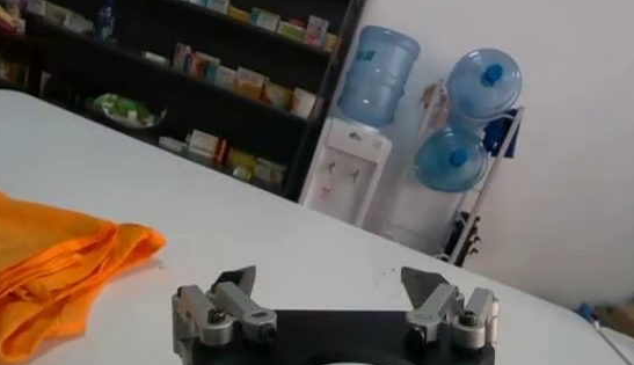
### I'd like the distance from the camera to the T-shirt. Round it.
28 centimetres

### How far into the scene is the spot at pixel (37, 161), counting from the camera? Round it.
53 centimetres

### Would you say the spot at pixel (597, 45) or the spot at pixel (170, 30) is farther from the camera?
the spot at pixel (170, 30)

